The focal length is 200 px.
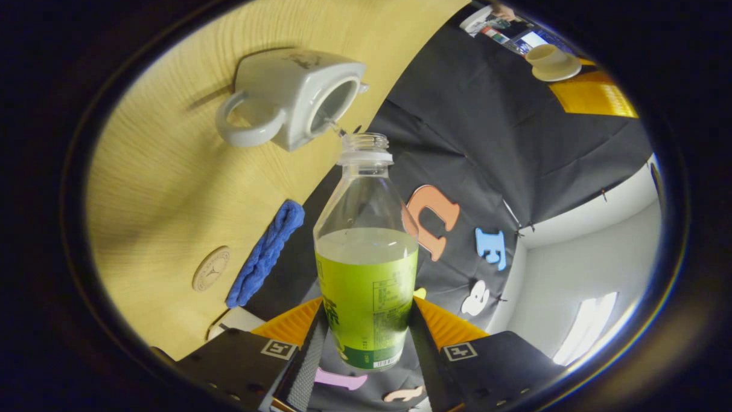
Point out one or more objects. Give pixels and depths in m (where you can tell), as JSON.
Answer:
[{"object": "green label", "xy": [366, 282], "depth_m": 0.086}, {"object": "light wooden table", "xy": [166, 192]}, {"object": "white ceramic teapot", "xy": [292, 98]}, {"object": "round tan coaster", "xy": [211, 269]}, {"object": "folded blue cloth", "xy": [265, 252]}]

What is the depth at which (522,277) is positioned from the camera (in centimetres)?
192.1

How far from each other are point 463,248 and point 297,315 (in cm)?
99.4

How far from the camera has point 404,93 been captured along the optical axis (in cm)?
77.8

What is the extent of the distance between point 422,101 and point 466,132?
0.286 metres

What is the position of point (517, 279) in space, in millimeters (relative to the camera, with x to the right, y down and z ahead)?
(2078, 1119, 1849)

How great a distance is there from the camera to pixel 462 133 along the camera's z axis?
0.841 m

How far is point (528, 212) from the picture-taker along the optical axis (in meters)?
1.099

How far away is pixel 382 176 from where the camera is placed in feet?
0.335

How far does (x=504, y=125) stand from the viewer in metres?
0.638

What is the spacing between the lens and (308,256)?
596 millimetres

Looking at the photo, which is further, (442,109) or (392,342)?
(442,109)

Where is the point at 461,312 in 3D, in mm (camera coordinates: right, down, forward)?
(524, 659, 816)

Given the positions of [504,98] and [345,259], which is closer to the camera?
[345,259]

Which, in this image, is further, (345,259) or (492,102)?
(492,102)

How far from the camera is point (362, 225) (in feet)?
0.299

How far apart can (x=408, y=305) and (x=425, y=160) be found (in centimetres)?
88.6

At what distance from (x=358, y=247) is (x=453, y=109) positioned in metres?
0.939
